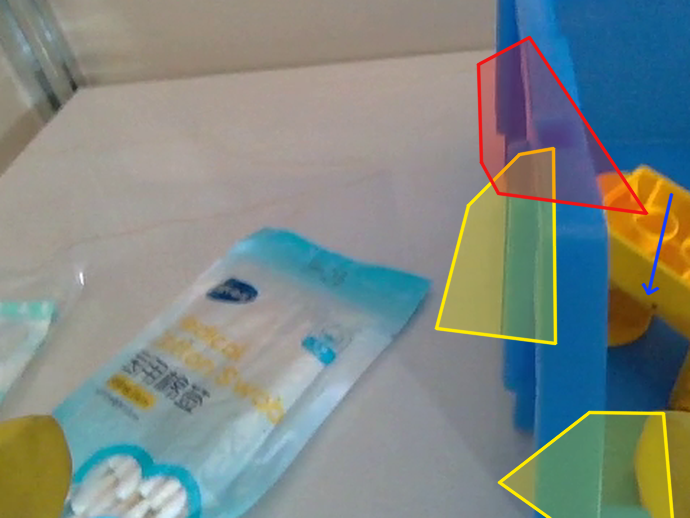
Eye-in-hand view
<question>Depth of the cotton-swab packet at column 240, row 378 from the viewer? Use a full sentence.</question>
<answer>In camera coordinates, the cotton-swab packet at column 240, row 378 has a depth of 20.7 centimetres.</answer>
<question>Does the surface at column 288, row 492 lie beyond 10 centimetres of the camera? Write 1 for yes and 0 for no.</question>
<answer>1</answer>
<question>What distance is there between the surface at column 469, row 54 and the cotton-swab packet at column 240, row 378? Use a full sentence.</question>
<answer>The estimated distance from the cotton-swab packet at column 240, row 378 to the surface at column 469, row 54 is 28.6 centimetres.</answer>
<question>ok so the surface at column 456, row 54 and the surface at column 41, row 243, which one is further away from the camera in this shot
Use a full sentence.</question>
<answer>Between the surface at column 456, row 54 and the surface at column 41, row 243, the one lying at greater depth is the surface at column 456, row 54.</answer>
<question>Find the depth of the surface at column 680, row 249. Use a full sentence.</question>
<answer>Looking through the camera, the surface at column 680, row 249 is about 16.4 centimetres away.</answer>
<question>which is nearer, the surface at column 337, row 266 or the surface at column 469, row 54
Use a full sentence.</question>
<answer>Measured from the camera, the closer of the surface at column 337, row 266 and the surface at column 469, row 54 is the surface at column 337, row 266.</answer>
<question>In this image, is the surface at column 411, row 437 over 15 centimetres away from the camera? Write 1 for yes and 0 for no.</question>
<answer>1</answer>
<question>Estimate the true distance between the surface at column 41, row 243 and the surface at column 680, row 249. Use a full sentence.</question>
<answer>A string stretched from the surface at column 41, row 243 to the surface at column 680, row 249 would measure 29.2 centimetres.</answer>
